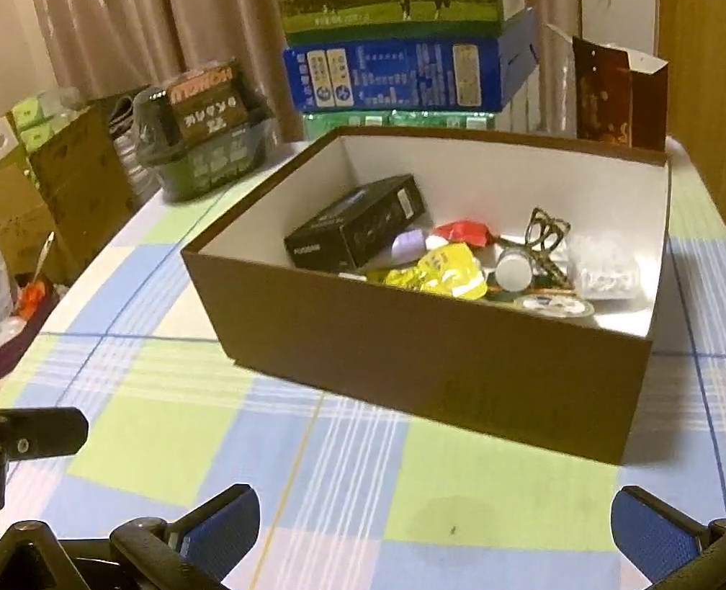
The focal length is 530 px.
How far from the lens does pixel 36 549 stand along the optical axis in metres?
0.070

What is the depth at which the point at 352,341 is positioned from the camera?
14.54 inches

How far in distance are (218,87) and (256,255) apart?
35.8 cm

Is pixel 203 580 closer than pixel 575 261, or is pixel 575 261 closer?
pixel 203 580

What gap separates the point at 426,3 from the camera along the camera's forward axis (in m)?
0.526

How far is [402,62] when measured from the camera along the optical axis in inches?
23.25

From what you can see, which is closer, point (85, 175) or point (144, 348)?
point (144, 348)

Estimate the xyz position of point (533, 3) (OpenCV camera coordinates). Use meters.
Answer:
(0.442, -0.836, 1.305)

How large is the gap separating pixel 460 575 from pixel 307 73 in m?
0.602

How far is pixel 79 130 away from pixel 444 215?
1216 millimetres

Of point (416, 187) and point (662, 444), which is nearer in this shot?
point (662, 444)

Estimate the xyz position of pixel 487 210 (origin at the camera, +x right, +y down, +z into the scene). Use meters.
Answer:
(0.125, -0.088, 0.539)

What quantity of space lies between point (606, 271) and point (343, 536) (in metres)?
0.302

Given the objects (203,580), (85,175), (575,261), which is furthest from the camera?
(85,175)

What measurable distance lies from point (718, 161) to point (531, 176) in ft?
1.461

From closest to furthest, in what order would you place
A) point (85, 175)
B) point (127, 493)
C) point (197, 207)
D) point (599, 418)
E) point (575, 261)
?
1. point (599, 418)
2. point (127, 493)
3. point (575, 261)
4. point (197, 207)
5. point (85, 175)

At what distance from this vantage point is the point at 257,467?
38.2 centimetres

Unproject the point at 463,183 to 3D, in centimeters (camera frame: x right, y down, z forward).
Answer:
(9.9, -11.4, 53.2)

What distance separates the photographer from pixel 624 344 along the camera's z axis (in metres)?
0.256

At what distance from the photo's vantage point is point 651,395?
35.6cm

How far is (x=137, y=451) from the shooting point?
41.7 centimetres

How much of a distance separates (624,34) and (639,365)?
81.0 cm

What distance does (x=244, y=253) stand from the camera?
18.79 inches
